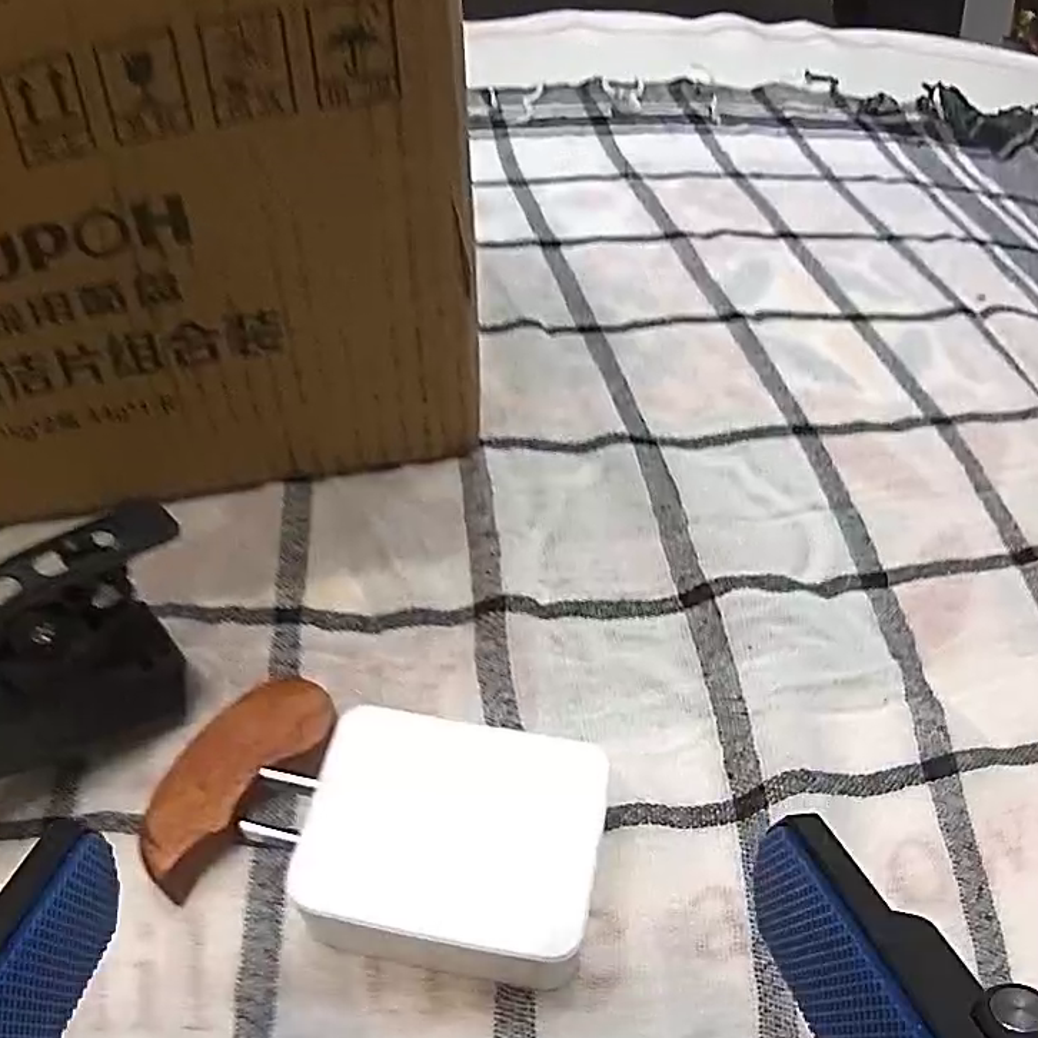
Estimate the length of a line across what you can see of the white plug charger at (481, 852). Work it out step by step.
True size ≈ 5.4 cm
Endpoints: (300, 819), (595, 873)
Size in pixels = √((595 - 300)² + (873 - 819)²) = 300 px
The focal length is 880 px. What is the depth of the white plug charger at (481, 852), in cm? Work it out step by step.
Distance = focal length × true size / size in pixels = 880 × 5.4 / 300 = 15.8 cm
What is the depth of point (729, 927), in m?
0.159
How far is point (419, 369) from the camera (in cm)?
21.8
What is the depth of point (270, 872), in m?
0.174
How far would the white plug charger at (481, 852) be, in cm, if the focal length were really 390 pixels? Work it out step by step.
Distance = focal length × true size / size in pixels = 390 × 5.4 / 300 = 7.0 cm
